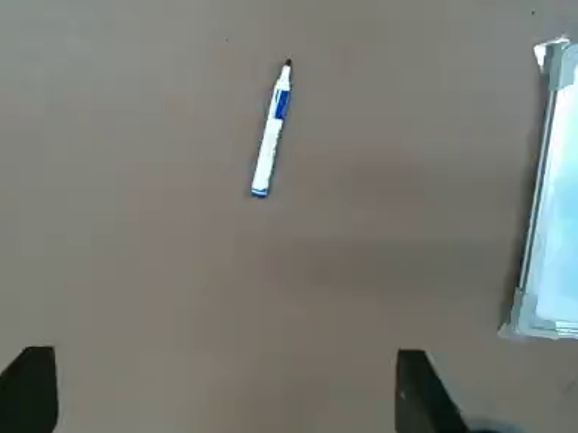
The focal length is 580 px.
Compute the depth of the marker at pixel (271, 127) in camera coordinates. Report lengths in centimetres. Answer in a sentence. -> Measured from the camera, the marker at pixel (271, 127) is 54.9 cm away.
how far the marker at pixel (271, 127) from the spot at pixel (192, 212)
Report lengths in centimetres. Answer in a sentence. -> The actual distance between the marker at pixel (271, 127) and the spot at pixel (192, 212) is close to 11.5 cm.
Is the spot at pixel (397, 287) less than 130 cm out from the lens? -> Yes
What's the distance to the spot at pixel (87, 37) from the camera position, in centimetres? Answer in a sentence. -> Seen from the camera, the spot at pixel (87, 37) lies at a depth of 53.1 cm.
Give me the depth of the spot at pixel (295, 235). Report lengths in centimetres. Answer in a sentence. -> Seen from the camera, the spot at pixel (295, 235) lies at a depth of 58.3 cm.
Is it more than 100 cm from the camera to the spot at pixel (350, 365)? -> No
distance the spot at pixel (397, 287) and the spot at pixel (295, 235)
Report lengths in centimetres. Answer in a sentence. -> In the real scene, the spot at pixel (397, 287) and the spot at pixel (295, 235) are separated by 11.7 cm, point to point.
